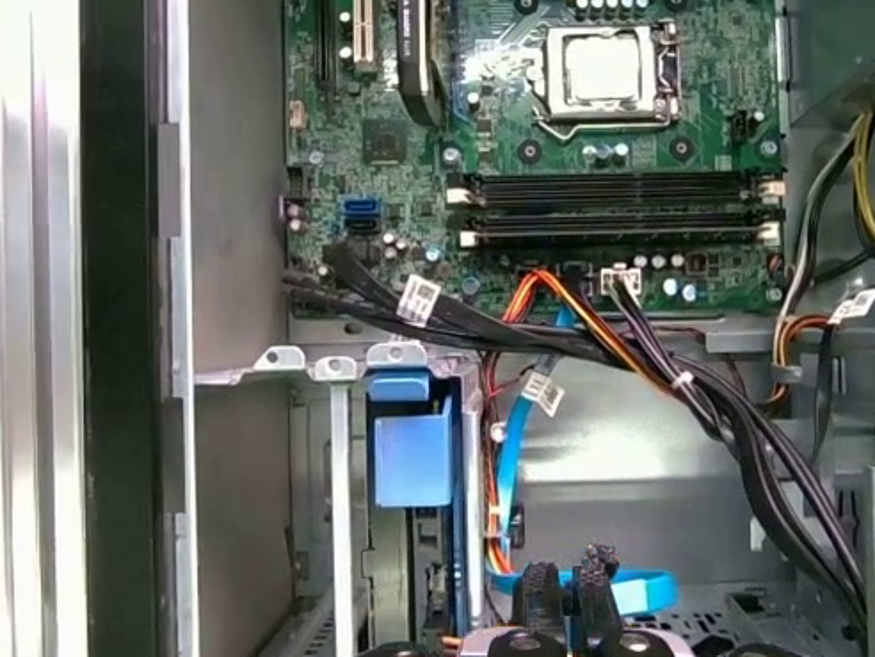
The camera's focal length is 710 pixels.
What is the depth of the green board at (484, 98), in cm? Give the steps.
True size ≈ 24.2 cm
Endpoints: (288, 98), (776, 98)
Size in the image = 776 - 288 = 488 px
Distance from the camera = focal length · true size / size in the image = 710 · 24.2 / 488 = 35.2 cm
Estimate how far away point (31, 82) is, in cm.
36.2
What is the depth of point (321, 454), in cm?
35.8
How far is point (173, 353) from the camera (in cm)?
19.3
